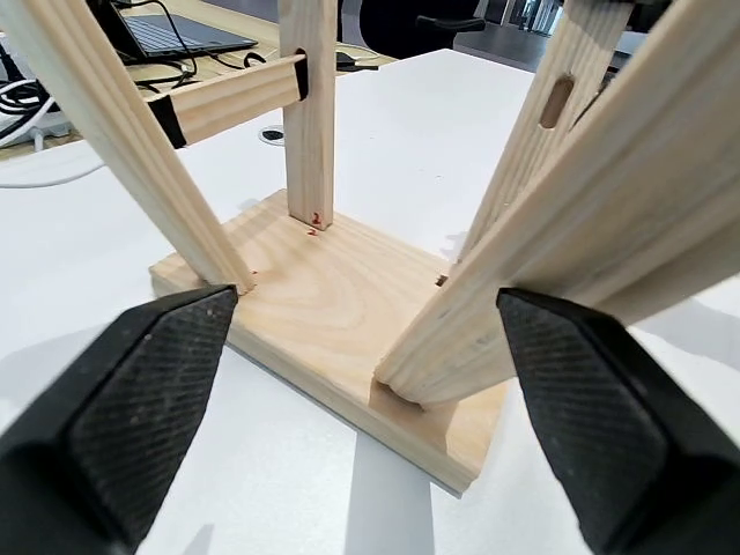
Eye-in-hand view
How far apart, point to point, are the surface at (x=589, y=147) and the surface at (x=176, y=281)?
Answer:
Roughly 20.9 cm.
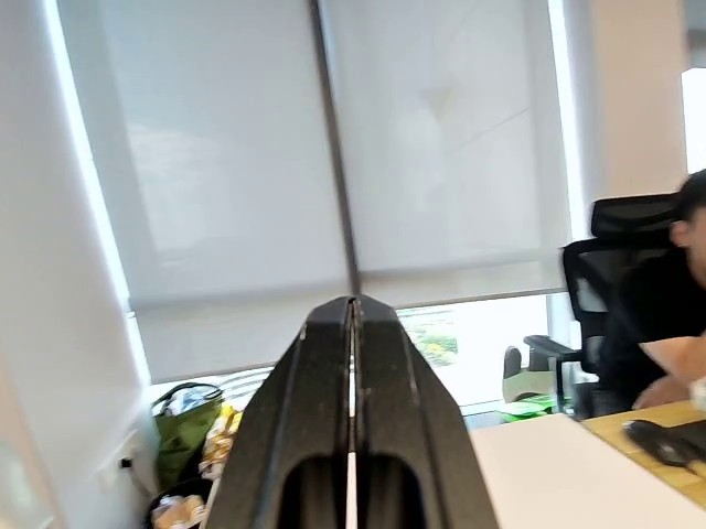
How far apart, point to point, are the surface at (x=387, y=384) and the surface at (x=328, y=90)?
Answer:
Roughly 154.4 cm.
